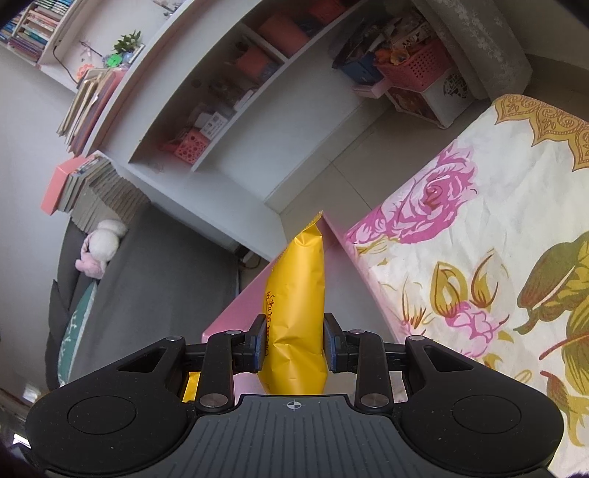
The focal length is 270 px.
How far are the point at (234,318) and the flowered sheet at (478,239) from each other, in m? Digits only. 0.303
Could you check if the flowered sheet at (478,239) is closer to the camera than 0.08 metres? No.
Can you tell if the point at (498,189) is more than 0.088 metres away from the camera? Yes.
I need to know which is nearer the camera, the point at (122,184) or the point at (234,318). point at (234,318)
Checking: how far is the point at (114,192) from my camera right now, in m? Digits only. 0.811
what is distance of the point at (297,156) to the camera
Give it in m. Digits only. 1.067
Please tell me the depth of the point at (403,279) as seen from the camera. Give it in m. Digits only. 0.229
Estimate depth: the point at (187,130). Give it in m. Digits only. 0.781
